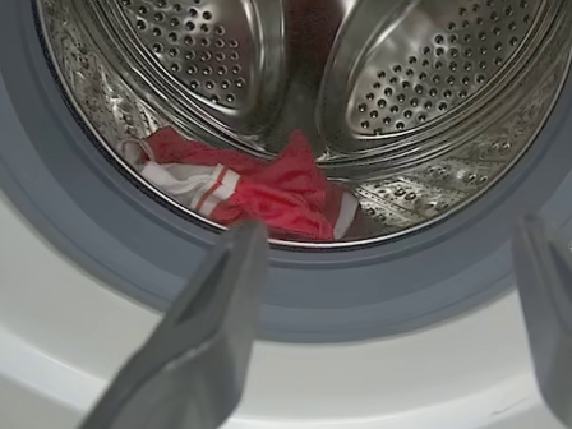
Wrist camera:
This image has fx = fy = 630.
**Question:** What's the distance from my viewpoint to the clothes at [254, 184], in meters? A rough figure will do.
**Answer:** Its depth is about 0.46 meters.

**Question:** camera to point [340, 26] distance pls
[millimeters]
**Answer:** Close to 657 millimeters.

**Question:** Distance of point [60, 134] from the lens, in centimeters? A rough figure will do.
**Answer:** The camera is 38 centimeters from point [60, 134].

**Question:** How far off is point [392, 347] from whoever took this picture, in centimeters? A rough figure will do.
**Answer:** I'd estimate 39 centimeters.

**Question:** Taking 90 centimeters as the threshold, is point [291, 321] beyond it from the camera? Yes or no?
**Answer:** no

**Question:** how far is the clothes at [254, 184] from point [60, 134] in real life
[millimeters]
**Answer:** It comes to 132 millimeters.

